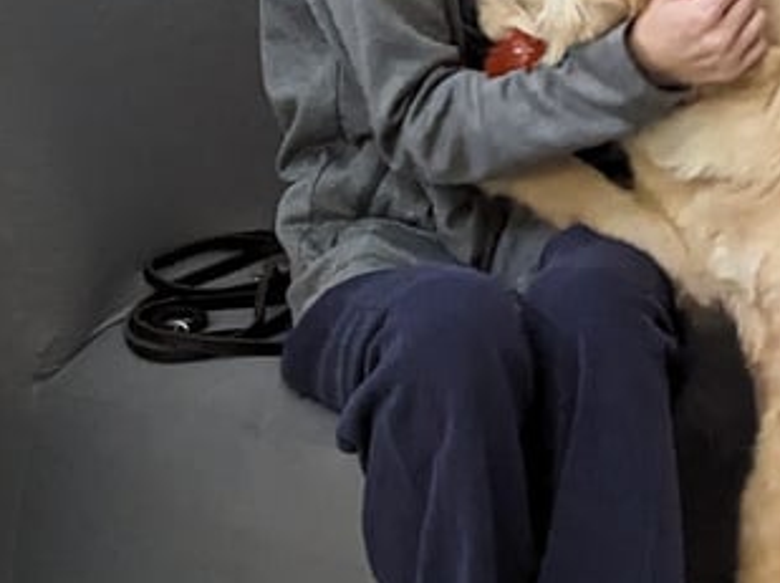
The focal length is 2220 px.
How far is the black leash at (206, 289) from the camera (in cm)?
195.6
